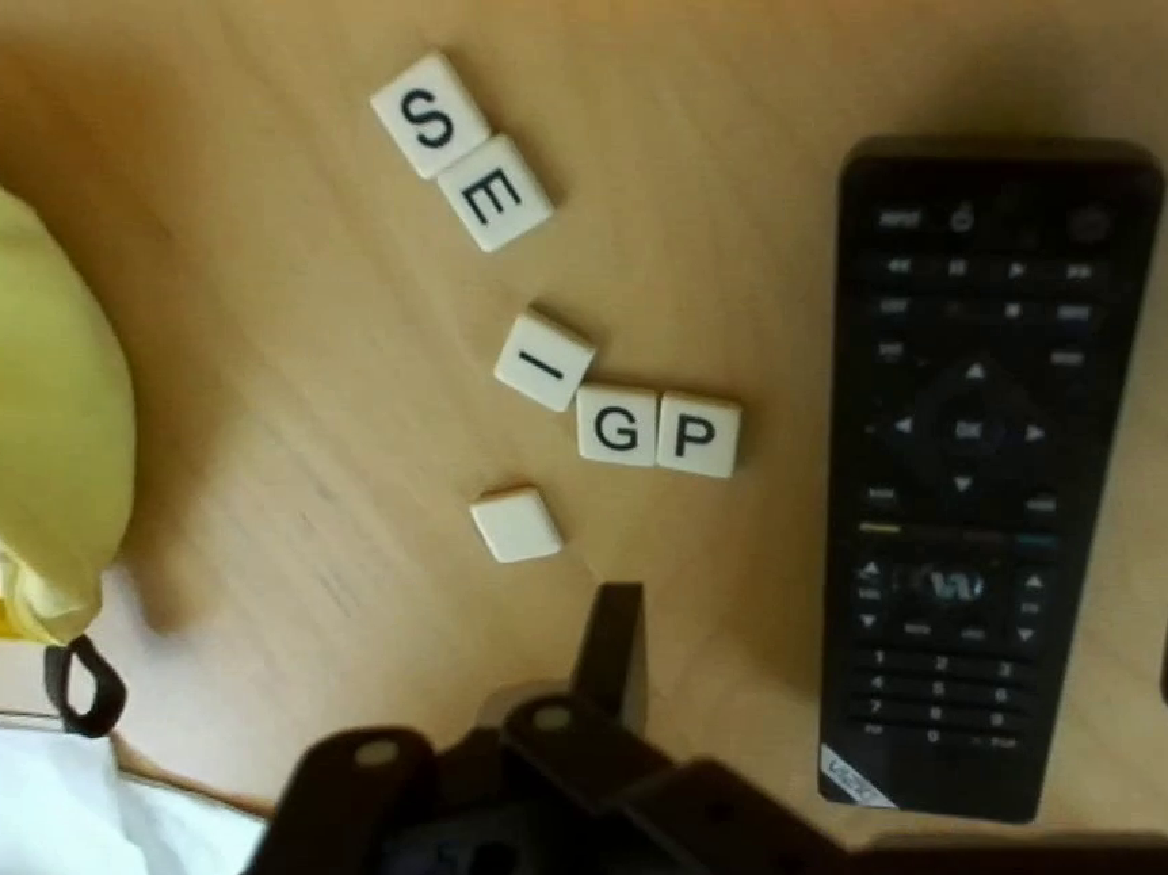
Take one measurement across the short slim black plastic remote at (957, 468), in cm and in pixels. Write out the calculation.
Real size ≈ 5.2 cm
Endpoints: (830, 454), (1102, 486)
Apparent size = √((1102 − 830)² + (486 − 454)²) = 274 px
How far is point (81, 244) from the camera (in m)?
0.237
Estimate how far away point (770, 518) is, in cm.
24.0
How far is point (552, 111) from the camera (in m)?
0.199
